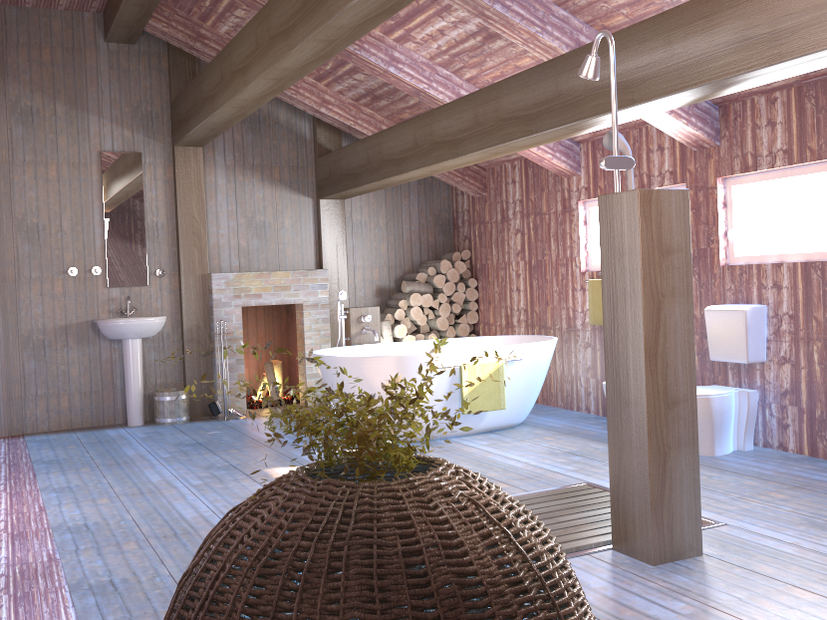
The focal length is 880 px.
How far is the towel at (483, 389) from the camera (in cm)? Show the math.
Opposite edges: (482, 360), (482, 411)
Physical size ≈ 36.3 cm
Apparent size = 411 - 360 = 51 px
Depth = focal length · physical size / apparent size = 880 · 36.3 / 51 = 626.4 cm
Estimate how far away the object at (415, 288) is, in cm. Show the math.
Opposite edges: (401, 286), (433, 288)
Physical size ≈ 31.2 cm
Apparent size = √((433 - 401)² + (288 - 286)²) = 32 px
Depth = focal length · physical size / apparent size = 880 · 31.2 / 32 = 858.0 cm
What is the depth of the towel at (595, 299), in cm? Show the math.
Opposite edges: (594, 278), (596, 325)
Physical size ≈ 36.1 cm
Apparent size = √((596 - 594)² + (325 - 278)²) = 47 px
Depth = focal length · physical size / apparent size = 880 · 36.1 / 47 = 675.9 cm
